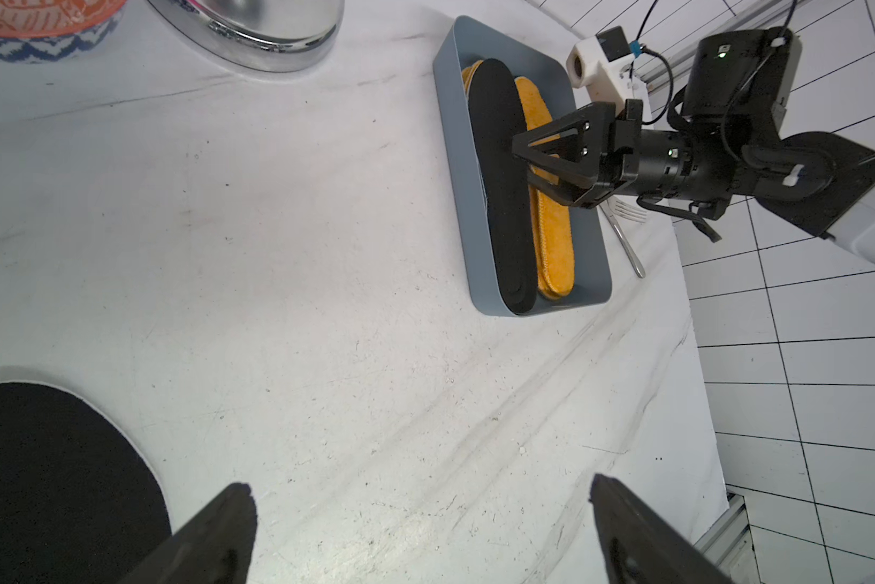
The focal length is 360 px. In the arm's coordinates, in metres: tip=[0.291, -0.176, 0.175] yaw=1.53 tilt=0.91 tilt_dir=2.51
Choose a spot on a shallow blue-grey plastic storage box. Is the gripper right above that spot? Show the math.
Shallow blue-grey plastic storage box: pixel (472, 42)
Going straight down, the gripper lands at: (260, 432)
Offset right in the image ~ 0.159 m
Offset up in the image ~ 0.336 m
Image right, in the arm's axes = (cos(yaw), sin(yaw)) = (cos(1.53), sin(1.53)) = (0.041, 0.999)
Image up, in the arm's axes = (-sin(yaw), cos(yaw)) = (-0.999, 0.041)
Move = offset right * image right + offset up * image up = 0.159 * (0.041, 0.999) + 0.336 * (-0.999, 0.041) = (-0.329, 0.173) m
New position = tip + move = (0.291, -0.176) + (-0.329, 0.173) = (-0.038, -0.003) m
Distance to move = sqrt((-0.329)**2 + 0.173**2) = 0.372 m
Lined up (within 0.02 m)? 0.372 >= 0.02, so no
